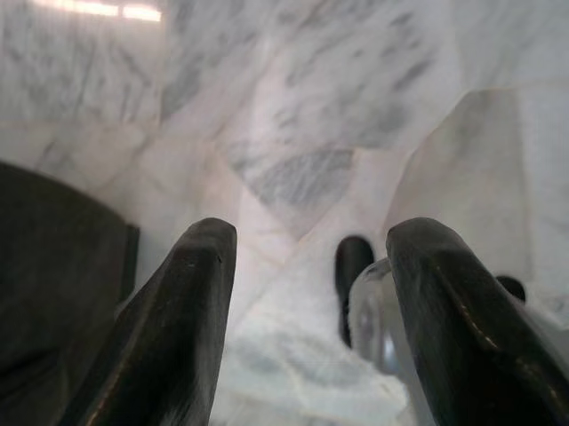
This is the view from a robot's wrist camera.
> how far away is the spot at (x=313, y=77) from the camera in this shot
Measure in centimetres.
64.1 centimetres
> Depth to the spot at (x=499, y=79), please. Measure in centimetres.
62.4 centimetres
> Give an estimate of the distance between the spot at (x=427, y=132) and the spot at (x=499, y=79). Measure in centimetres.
15.4 centimetres
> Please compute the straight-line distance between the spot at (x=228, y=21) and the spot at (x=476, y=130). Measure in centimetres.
47.8 centimetres
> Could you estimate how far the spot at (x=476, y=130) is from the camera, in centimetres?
62.4 centimetres
